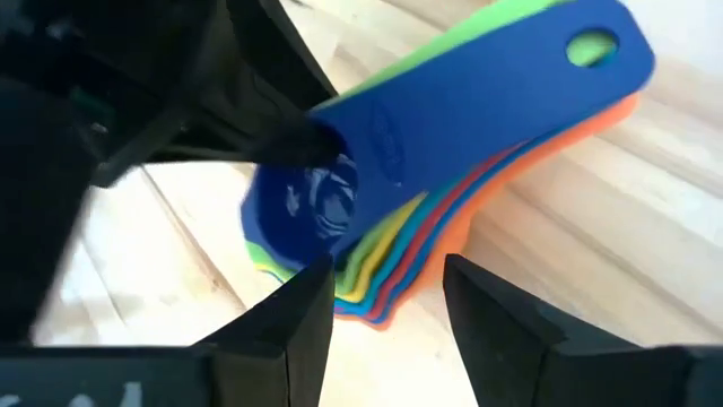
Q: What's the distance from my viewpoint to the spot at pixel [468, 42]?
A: 108 mm.
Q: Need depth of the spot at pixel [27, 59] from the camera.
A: Maybe 78 mm.
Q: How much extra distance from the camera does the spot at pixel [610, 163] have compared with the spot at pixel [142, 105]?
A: Looks like 56 mm.
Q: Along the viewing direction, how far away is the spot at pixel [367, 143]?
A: Somewhere near 123 mm.
